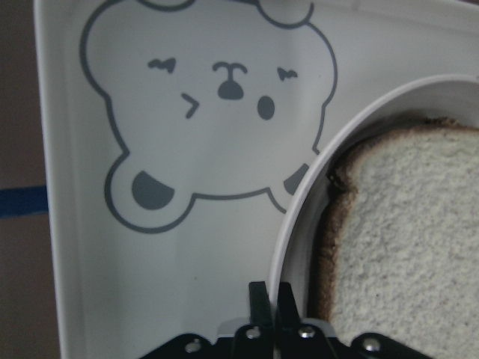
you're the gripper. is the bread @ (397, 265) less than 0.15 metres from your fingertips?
Yes.
